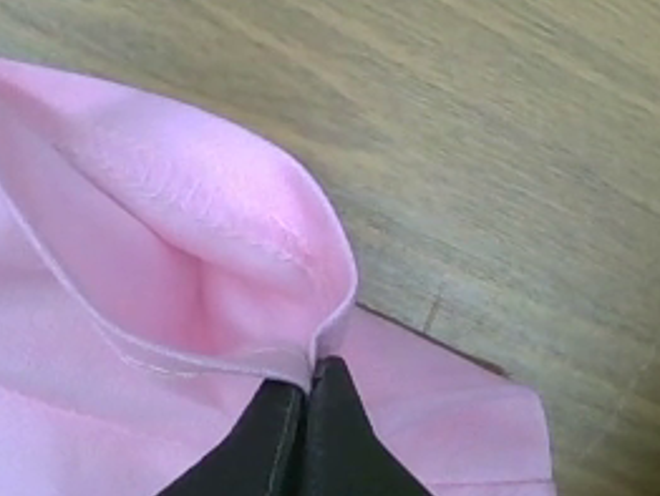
depth at pixel 421,421 ... 20.3cm
pixel 651,421 distance from viewpoint ... 21.6cm
pixel 154,416 observed depth ... 20.0cm
camera depth of pixel 399,8 ... 20.5cm
depth reading for pixel 409,394 ... 20.4cm
3D dist pixel 399,8 to pixel 421,421 ... 8.5cm
